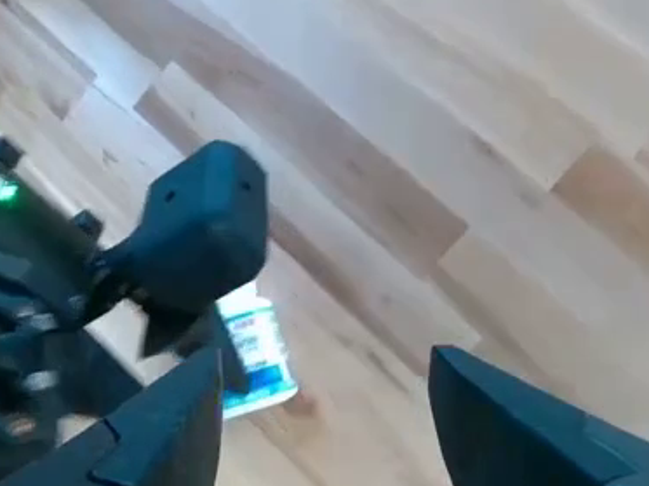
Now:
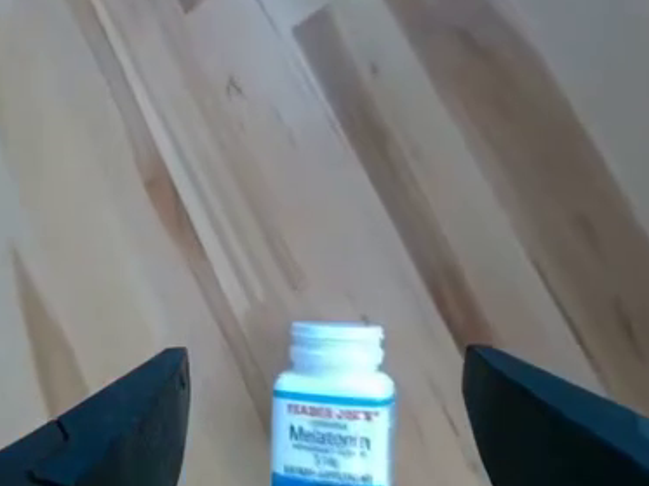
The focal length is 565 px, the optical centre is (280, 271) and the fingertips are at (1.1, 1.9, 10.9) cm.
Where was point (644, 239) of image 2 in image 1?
[389, 161]
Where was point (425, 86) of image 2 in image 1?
[227, 113]
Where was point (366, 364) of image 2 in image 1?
[251, 295]
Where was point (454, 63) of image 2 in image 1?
[241, 94]
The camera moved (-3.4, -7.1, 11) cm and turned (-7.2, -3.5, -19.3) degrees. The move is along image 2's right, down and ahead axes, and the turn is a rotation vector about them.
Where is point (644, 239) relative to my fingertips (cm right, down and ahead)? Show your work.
Same point in image 1: (389, 161)
Lens distortion: small
Corrected for the turn = (389, 161) rotated by (7.2, 3.5, 19.3) degrees = (472, 135)
Disparity in x = 472 − 644 = -172 px
Pixels from centre = 472 − 280 = 192 px
Depth = (focal length × move right − pixels from centre × move ahead) ÷ disparity = (565 × (-3.4) − 192 × 11) ÷ (-172) = (-1921 − 2112) ÷ (-172) = -4033 ÷ (-172) = 23.4 cm
Right of the camera = (x − centre x) × depth ÷ focal length = (644 − 280) × 23.4 ÷ 565 = 15.1 cm
Down from the camera = (y − centre y) × depth ÷ focal length = (239 − 271) × 23.4 ÷ 565 = -1.3 cm
Offset = (right, down, depth) − fingertips = (15.1, -1.3, 23.4) − (1.1, 1.9, 10.9) = (14.0, -3.2, 12.5) cm
Between the fingers? no
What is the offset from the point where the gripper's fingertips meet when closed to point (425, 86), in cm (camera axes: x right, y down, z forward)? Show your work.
Same point in image 1: (227, 113)
Lens distortion: small
Corrected for the turn = (227, 113) rotated by (7.2, 3.5, 19.3) degrees = (329, 31)
Disparity in x = 329 − 425 = -96 px
Pixels from centre = 329 − 280 = 49 px
Depth = (focal length × move right − pixels from centre × move ahead) ÷ disparity = (565 × (-3.4) − 49 × 11) ÷ (-96) = (-1921 − 539) ÷ (-96) = -2460 ÷ (-96) = 25.6 cm
Right of the camera = (x − centre x) × depth ÷ focal length = (425 − 280) × 25.6 ÷ 565 = 6.6 cm
Down from the camera = (y − centre y) × depth ÷ focal length = (86 − 271) × 25.6 ÷ 565 = -8.4 cm
Offset = (right, down, depth) − fingertips = (6.6, -8.4, 25.6) − (1.1, 1.9, 10.9) = (5.5, -10.3, 14.7) cm
Between the fingers? no
